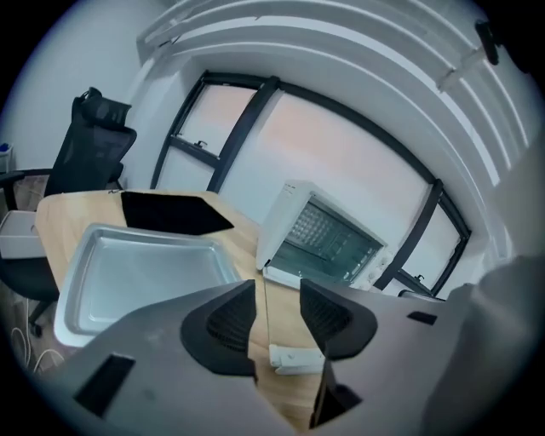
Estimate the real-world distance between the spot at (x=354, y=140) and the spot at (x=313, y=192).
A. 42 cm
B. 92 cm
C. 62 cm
B.
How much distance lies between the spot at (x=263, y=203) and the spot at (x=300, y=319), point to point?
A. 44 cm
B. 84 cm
B.
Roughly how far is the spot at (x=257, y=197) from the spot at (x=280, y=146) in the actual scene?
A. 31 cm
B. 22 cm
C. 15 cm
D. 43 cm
D.
